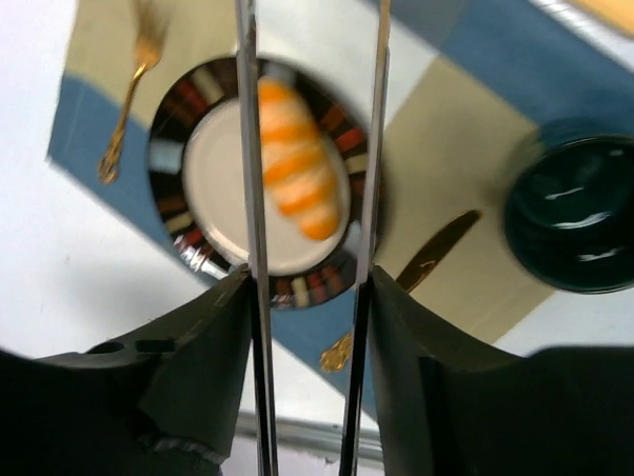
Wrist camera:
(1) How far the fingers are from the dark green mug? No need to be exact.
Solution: Around 23 centimeters to the dark green mug.
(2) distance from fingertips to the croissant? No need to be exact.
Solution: I'd put it at 17 centimeters.
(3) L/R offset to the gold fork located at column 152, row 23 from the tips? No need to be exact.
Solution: 15 centimeters to the left, approximately.
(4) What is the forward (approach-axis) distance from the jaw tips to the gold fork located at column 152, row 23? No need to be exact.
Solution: About 27 centimeters along the axis.
